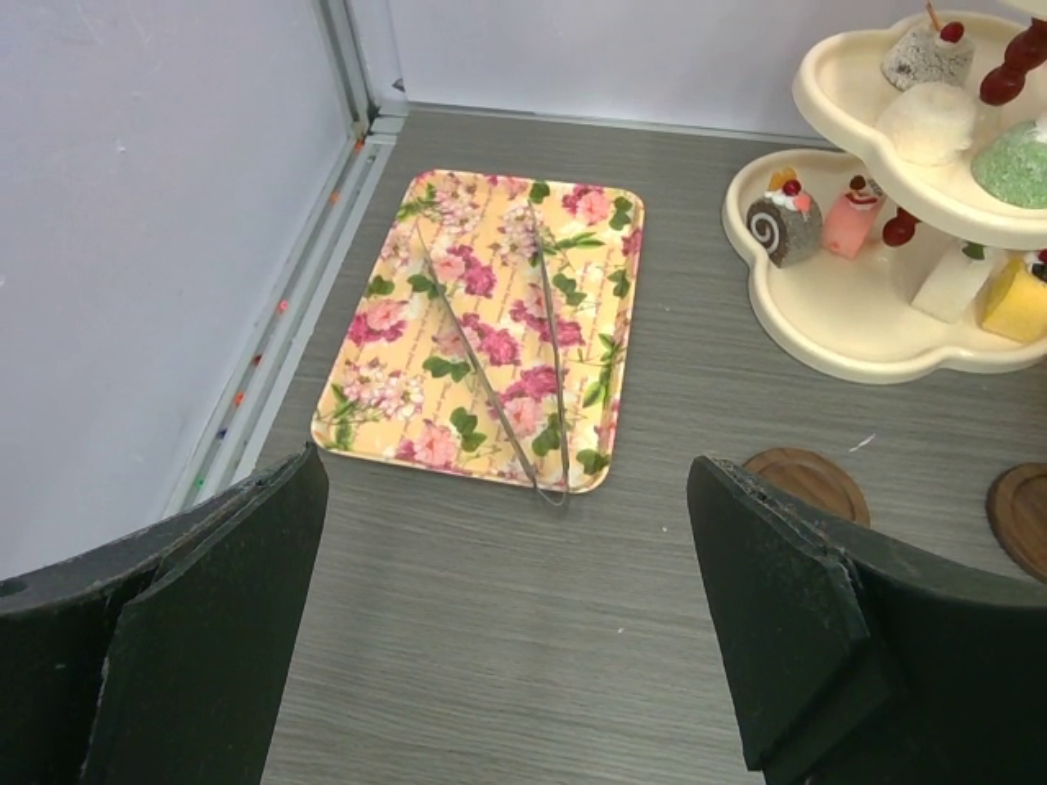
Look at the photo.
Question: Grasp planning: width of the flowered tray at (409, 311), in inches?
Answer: approximately 8.6 in

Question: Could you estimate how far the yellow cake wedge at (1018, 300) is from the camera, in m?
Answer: approximately 0.468 m

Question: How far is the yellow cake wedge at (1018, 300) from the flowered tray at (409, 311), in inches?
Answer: approximately 18.1 in

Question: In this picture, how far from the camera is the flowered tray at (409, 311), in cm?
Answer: approximately 52.0 cm

